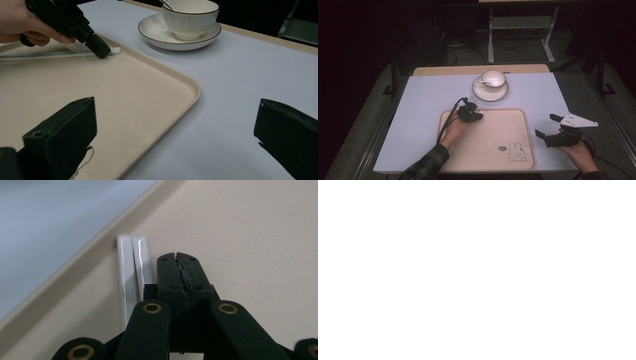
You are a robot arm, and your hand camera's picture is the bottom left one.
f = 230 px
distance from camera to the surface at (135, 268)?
4.7 inches.

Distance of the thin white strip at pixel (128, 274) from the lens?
4.6 inches.

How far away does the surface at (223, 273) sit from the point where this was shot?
4.9 inches.

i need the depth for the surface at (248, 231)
5.3 inches.

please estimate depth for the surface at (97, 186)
5.4 inches.

